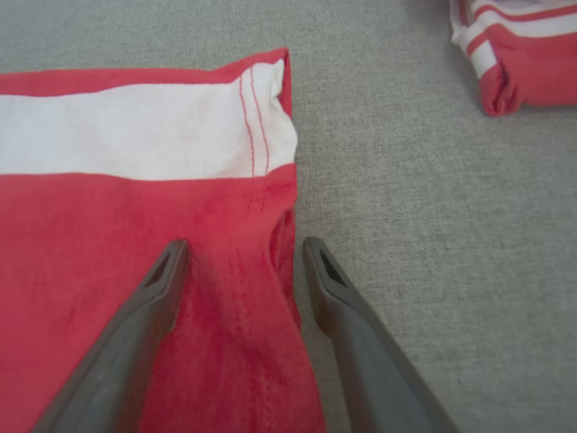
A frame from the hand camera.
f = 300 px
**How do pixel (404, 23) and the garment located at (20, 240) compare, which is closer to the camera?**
the garment located at (20, 240)

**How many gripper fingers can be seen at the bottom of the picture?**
There are two gripper fingers.

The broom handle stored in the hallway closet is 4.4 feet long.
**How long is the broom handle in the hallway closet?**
4.4 feet

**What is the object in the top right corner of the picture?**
It is a folded piece of red and white striped fabric.

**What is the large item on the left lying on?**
A grey surface

